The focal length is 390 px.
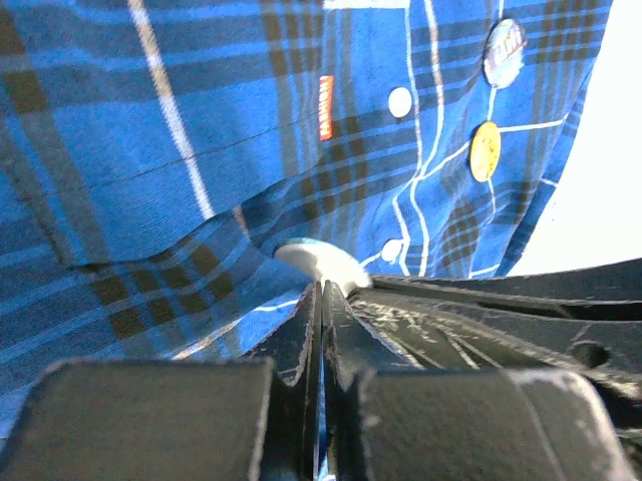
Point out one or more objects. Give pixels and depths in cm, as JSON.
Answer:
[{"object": "small white round brooch", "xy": [314, 263], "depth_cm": 14.5}, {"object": "orange label", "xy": [325, 106], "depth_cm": 16.6}]

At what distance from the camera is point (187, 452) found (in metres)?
0.030

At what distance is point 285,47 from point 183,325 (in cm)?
9.8

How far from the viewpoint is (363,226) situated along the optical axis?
20.1 centimetres

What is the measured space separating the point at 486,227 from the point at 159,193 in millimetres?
271

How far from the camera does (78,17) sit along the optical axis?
0.088 m

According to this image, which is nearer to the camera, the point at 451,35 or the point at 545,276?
the point at 545,276

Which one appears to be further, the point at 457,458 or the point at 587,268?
the point at 587,268

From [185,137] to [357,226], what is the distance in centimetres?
10.3

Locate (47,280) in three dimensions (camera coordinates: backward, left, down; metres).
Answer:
(-0.099, 0.071, 0.010)

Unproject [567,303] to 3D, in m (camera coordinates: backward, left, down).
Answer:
(-0.124, -0.076, 0.019)

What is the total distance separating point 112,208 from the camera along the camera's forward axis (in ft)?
0.335

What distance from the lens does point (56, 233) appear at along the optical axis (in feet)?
0.318

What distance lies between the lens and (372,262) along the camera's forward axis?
0.220 m

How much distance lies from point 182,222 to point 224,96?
4.0 centimetres

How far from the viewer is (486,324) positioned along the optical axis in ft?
0.414

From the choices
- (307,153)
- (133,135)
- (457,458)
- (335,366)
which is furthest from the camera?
(307,153)

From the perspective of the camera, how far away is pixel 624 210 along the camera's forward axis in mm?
473
